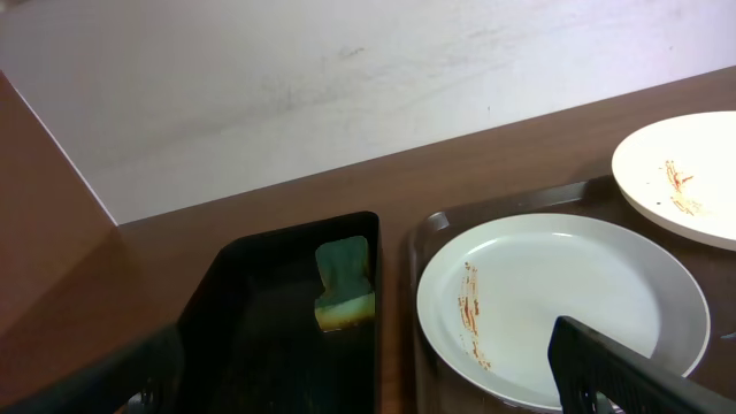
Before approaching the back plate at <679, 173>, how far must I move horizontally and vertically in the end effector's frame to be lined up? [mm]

right by 294, down by 53

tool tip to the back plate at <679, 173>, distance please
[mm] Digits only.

395

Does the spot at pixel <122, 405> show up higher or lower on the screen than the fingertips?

lower

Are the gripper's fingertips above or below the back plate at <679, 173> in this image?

below

